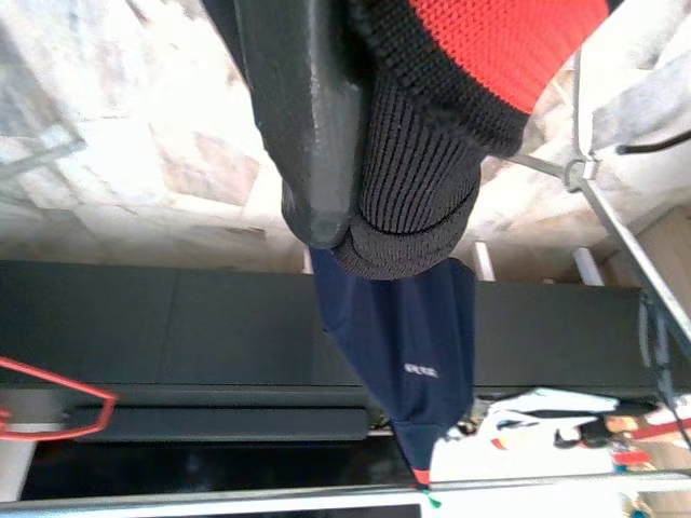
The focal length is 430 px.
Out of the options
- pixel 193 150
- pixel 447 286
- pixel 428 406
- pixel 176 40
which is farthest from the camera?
pixel 193 150

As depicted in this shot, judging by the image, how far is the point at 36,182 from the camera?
1.195 metres

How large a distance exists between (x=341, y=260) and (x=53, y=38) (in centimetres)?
105.6

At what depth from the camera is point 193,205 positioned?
4.267ft

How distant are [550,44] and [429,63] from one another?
22 millimetres

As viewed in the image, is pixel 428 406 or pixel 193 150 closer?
pixel 428 406

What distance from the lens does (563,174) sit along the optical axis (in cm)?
81.5

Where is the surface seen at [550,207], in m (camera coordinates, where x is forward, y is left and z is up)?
(1.361, -0.640, 0.186)

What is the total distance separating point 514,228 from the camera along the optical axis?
145.5cm

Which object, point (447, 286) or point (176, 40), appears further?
point (176, 40)

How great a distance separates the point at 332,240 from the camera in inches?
3.59

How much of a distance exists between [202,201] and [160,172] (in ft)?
0.484

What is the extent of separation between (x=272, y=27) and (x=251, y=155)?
1112 millimetres

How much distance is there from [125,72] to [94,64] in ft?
0.198

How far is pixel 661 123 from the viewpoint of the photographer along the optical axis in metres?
1.081

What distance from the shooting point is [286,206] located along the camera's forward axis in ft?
0.322

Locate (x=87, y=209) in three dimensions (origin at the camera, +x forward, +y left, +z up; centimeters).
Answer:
(130.2, 78.3, 17.2)

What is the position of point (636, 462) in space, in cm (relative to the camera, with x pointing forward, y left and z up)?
(130.8, -87.9, -59.4)

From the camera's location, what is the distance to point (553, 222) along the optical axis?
143.7cm

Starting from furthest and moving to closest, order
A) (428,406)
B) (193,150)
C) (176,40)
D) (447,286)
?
1. (193,150)
2. (176,40)
3. (447,286)
4. (428,406)

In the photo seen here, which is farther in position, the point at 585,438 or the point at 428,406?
the point at 585,438

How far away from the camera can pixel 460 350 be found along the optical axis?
621mm

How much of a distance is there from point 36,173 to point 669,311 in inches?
57.30
